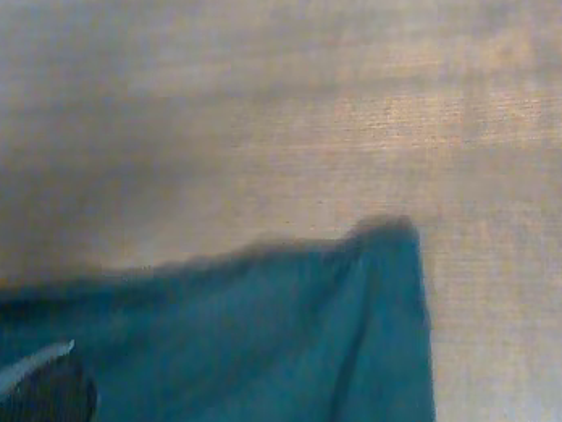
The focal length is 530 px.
Query: What is the depth value of the point at <364, 112>?
Result: The point at <364, 112> sits about 0.291 m away.
Query: Which of the point at <63, 50> and the point at <128, 393> is at the greater distance from the camera?
Result: The point at <63, 50> is the more distant one.
Query: Is it the point at <243, 308> or the point at <538, 345> that's closer to the camera?
Result: The point at <538, 345> is nearer.
Query: From where this photo was taken, how far away is the point at <477, 188>?
Result: I'd say 0.266 m.
Query: Find the distance between the point at <477, 188> and the point at <63, 50>.
Result: Around 0.278 m.
Query: Kindly provide the distance between the point at <128, 393> and the point at <243, 308>.
Result: 0.073 m
